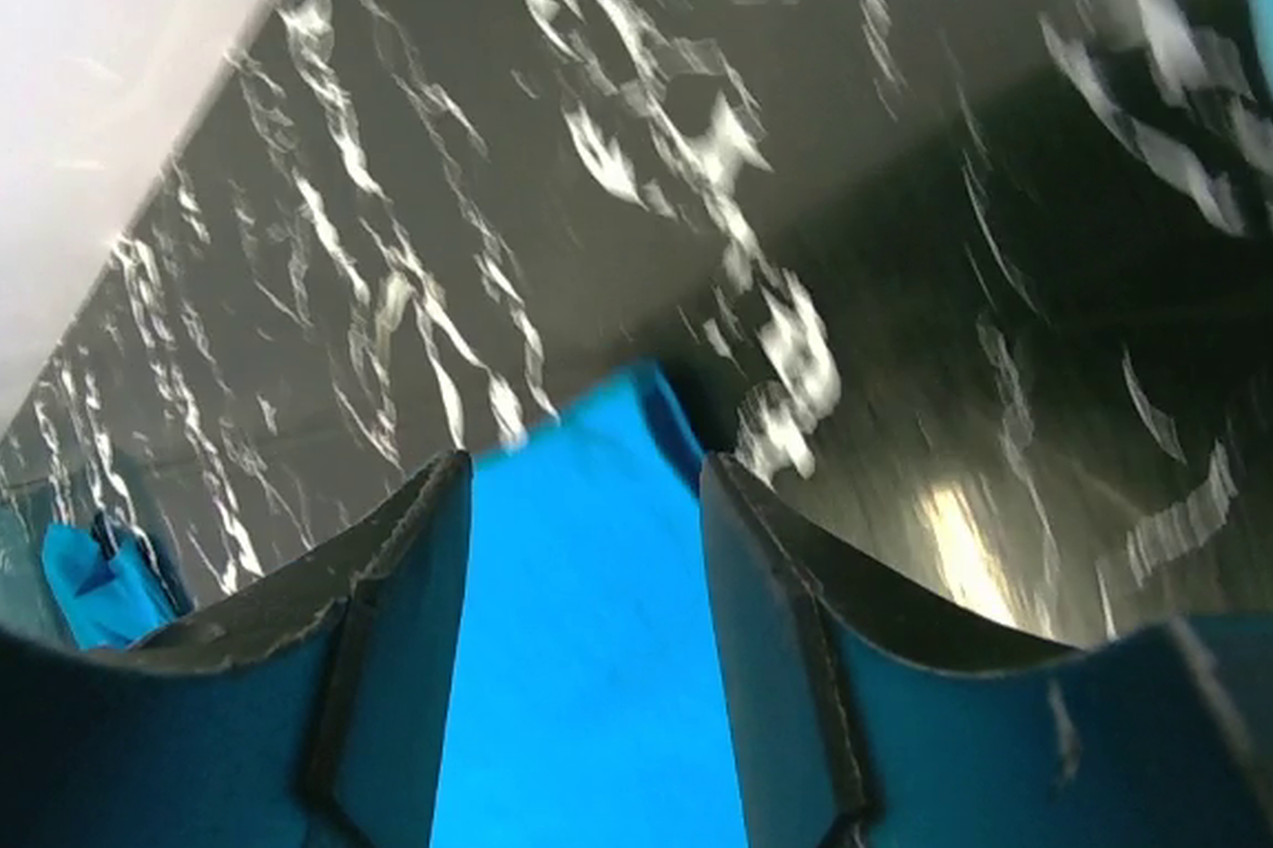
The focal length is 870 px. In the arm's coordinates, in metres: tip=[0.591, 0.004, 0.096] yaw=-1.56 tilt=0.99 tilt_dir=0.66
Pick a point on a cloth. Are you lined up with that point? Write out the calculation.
Cloth: pixel (587, 758)
Going straight down, the gripper lands at: (800, 405)
Offset right in the image ≈ -0.073 m
Offset up in the image ≈ -0.123 m
Image right, in the arm's axes = (cos(yaw), sin(yaw)) = (cos(-1.56), sin(-1.56)) = (0.011, -1.000)
Image up, in the arm's axes = (-sin(yaw), cos(yaw)) = (1.000, 0.011)
Move = offset right × image right + offset up × image up = -0.073 × (0.011, -1.000) + (-0.123) × (1.000, 0.011) = (-0.124, 0.072) m
New position = tip + move = (0.591, 0.004) + (-0.124, 0.072) = (0.467, 0.076) m
Distance to move = √((-0.124)² + 0.072²) = 0.143 m
Lined up (within 0.02 m)? 0.143 ≥ 0.02, so no
